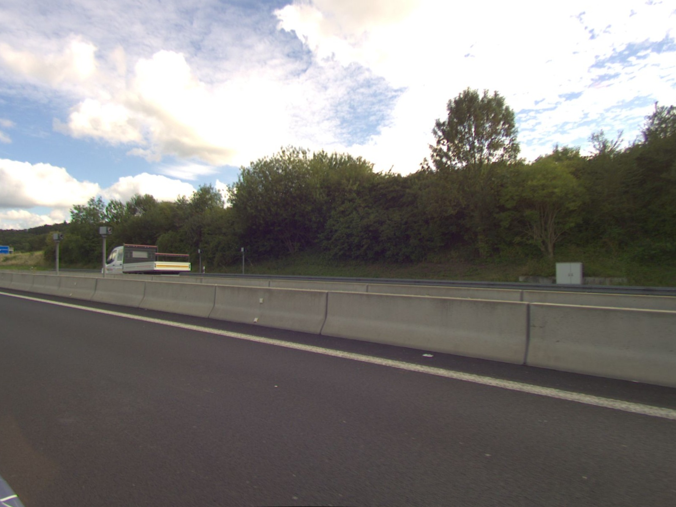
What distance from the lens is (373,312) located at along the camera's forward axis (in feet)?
24.1

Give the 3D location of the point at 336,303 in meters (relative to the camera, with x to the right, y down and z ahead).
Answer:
(-0.03, 0.91, 7.83)

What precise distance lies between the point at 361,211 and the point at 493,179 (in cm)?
972

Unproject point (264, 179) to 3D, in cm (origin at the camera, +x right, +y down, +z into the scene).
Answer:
(-628, -611, 3541)

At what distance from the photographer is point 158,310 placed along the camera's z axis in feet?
37.2

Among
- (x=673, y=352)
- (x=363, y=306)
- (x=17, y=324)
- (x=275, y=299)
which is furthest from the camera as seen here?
(x=17, y=324)

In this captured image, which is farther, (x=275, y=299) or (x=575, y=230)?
(x=575, y=230)

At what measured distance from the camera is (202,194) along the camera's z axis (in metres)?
48.7

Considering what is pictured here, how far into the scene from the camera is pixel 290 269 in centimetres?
3602

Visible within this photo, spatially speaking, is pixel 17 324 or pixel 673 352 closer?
pixel 673 352

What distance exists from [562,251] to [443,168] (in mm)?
8128

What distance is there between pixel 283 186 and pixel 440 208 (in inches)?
557

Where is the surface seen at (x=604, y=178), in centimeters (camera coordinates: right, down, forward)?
(1407, -388, 2346)

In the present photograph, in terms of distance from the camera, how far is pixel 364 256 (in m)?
31.5

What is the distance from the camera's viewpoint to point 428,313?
6713 millimetres

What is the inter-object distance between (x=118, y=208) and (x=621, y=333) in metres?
68.9

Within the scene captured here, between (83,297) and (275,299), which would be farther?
(83,297)

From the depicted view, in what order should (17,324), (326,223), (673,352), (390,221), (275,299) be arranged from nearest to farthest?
(673,352) < (275,299) < (17,324) < (390,221) < (326,223)

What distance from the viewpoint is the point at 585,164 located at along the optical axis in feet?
78.9

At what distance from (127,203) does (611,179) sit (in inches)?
2008

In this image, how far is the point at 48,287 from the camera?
1722cm

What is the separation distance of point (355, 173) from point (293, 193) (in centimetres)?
541

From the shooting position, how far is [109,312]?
11671mm
